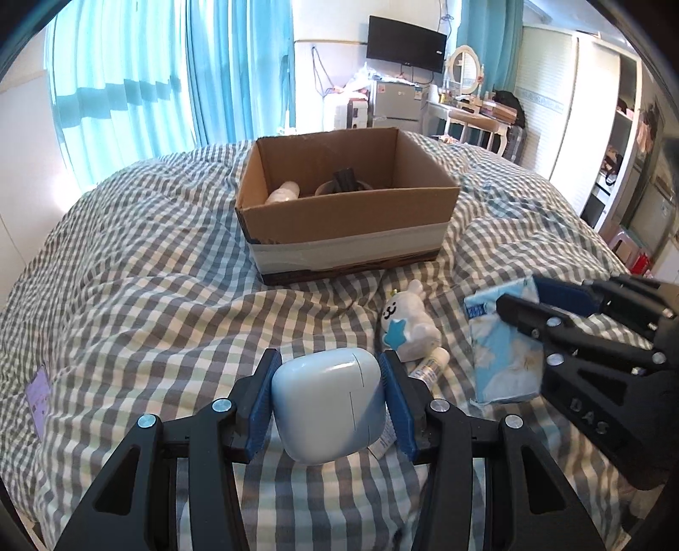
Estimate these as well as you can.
### I'd like the distance from the camera to the bed cover at (x=127, y=276). Use a full sentence.
The camera is separated from the bed cover at (x=127, y=276) by 0.198 metres.

### What is the distance between the camera and the open cardboard box at (x=348, y=221)? Use a full sentence.
From the viewpoint of this photo, the open cardboard box at (x=348, y=221) is 0.237 metres away.

### closer to camera: the small tube at (x=430, y=365) or the white earbud case at (x=329, y=407)? Use a full sentence.
Out of the small tube at (x=430, y=365) and the white earbud case at (x=329, y=407), closest to the camera is the white earbud case.

### how far away is the blue star at (x=395, y=335) from the camera in this shot
Use a full sentence.
The camera sees the blue star at (x=395, y=335) at a depth of 0.213 metres.

### For the point at (x=345, y=82) and the point at (x=298, y=464), which is farther from the camera? Use a full sentence.
Of the point at (x=345, y=82) and the point at (x=298, y=464), the more distant from the viewpoint is the point at (x=345, y=82).

### camera to the point at (x=365, y=285) longer than camera to the point at (x=500, y=334)? True or false?
True.

### Depth of the point at (x=330, y=491) from the viewer? Use a full sentence.
The estimated depth of the point at (x=330, y=491) from the camera is 0.121 metres.

### Between the bed cover at (x=127, y=276) and the small tube at (x=430, y=365), what's the distance? Use a full sentence.
A string stretched from the bed cover at (x=127, y=276) to the small tube at (x=430, y=365) would measure 0.296 metres.

